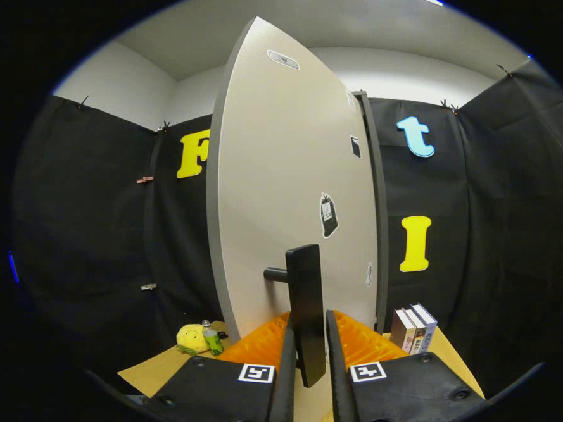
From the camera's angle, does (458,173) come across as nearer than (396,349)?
No

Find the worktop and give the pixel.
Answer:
(155,371)

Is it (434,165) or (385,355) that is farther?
(434,165)

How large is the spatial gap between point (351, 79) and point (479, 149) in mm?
843

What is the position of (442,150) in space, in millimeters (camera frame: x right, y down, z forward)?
(799, -381, 781)

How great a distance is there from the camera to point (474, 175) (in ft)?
2.279

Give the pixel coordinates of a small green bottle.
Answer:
(212, 340)

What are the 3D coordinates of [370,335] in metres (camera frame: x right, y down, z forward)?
(0.046, 0.078, 0.087)

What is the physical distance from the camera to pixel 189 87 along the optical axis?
122.8 cm

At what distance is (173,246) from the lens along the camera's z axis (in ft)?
3.340

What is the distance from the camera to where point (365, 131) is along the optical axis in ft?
1.233

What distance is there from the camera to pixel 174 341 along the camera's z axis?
0.917 metres

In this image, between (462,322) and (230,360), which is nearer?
(230,360)

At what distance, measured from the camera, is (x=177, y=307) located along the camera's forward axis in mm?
985

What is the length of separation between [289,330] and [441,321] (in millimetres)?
1195

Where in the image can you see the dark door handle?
(305,304)

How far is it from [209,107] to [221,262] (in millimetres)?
1345

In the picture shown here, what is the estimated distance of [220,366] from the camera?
6.1 centimetres

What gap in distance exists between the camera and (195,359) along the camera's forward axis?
6.3 centimetres

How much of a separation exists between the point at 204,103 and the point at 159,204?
78.2cm

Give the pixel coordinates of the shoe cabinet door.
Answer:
(288,178)
